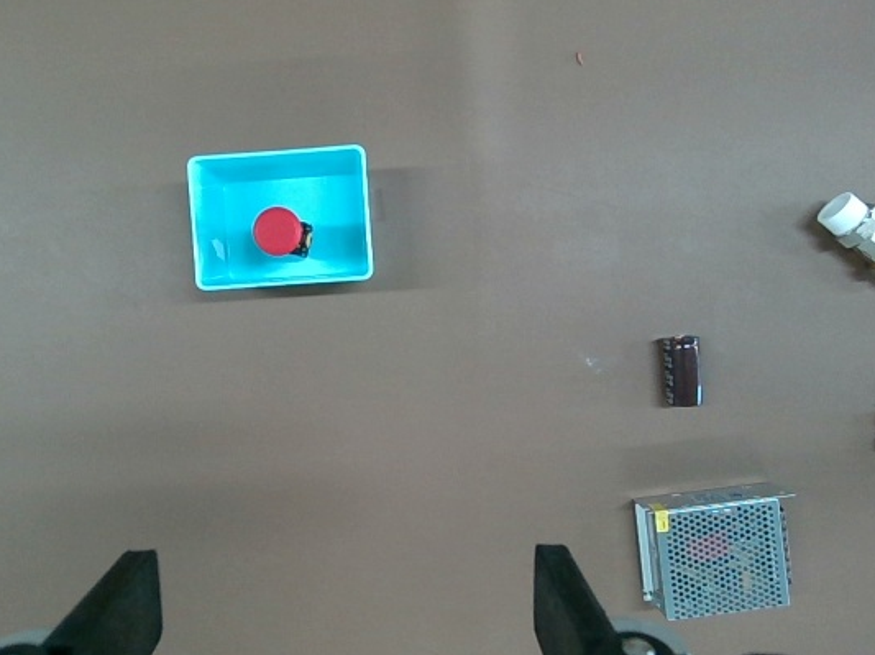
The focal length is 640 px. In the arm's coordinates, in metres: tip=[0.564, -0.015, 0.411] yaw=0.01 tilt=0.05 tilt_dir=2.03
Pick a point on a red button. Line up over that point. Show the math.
Red button: pixel (278, 225)
Where the gripper would land: (391, 371)
Gap right in the image ≈ -0.085 m
Gap up in the image ≈ 0.126 m
Image right, in the arm's axes = (cos(yaw), sin(yaw)) = (cos(0.01), sin(0.01)) = (1.000, 0.010)
Image up, in the arm's axes = (-sin(yaw), cos(yaw)) = (-0.010, 1.000)
Move = gap right × image right + gap up × image up = -0.085 × (1.000, 0.010) + 0.126 × (-0.010, 1.000) = (-0.086, 0.125) m
Goal = tip + move = (0.564, -0.015) + (-0.086, 0.125) = (0.478, 0.110) m
Length of the move = √((-0.086)² + 0.125²) = 0.152 m
Lined up before moving (within 0.02 m)? 0.152 ≥ 0.02, so no
